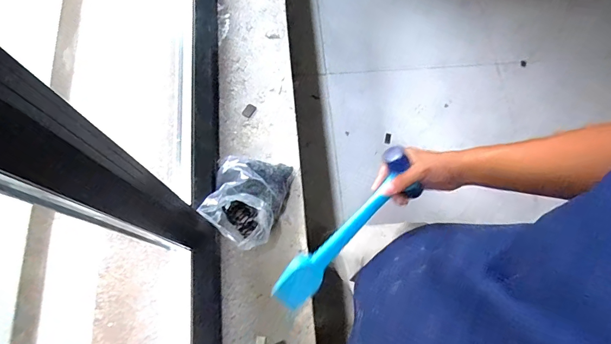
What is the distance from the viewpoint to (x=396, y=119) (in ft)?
5.213

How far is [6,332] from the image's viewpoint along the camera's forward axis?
1.248m

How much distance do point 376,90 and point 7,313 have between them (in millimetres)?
1602

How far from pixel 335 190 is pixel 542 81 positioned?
113.9cm

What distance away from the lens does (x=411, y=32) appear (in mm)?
1679

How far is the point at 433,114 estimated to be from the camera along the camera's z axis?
62.34 inches

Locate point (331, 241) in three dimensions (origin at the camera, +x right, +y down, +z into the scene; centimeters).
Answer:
(3.9, 10.6, 56.2)

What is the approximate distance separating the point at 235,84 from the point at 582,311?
0.856m

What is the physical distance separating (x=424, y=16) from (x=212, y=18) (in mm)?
1093

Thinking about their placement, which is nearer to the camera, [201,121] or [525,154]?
[525,154]

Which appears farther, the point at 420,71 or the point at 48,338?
the point at 420,71

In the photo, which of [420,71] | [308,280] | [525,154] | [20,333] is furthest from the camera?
[420,71]

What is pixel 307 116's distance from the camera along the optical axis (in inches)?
60.34

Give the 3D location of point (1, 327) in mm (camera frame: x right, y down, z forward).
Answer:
(-1011, 517, 1230)

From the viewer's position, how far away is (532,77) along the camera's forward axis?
5.601ft

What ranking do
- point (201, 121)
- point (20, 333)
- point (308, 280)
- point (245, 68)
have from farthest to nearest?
point (20, 333) → point (245, 68) → point (201, 121) → point (308, 280)

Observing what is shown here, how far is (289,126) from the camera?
89.1cm

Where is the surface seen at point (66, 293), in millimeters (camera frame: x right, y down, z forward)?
(-905, 461, 1401)

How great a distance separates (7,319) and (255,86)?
3.873ft

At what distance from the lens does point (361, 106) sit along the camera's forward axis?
5.251ft

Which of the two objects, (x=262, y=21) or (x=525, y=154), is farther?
(x=262, y=21)

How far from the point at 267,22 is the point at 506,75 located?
120.9 centimetres

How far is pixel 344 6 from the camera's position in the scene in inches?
67.20
